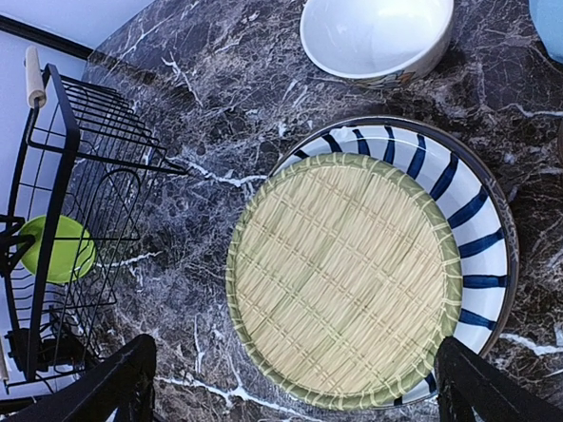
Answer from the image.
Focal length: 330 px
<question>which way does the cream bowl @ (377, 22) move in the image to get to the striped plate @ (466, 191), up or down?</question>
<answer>Down</answer>
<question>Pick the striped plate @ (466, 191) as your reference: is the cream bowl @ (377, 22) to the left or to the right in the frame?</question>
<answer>Left</answer>
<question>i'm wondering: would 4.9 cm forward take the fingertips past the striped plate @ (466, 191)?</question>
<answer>Nope</answer>
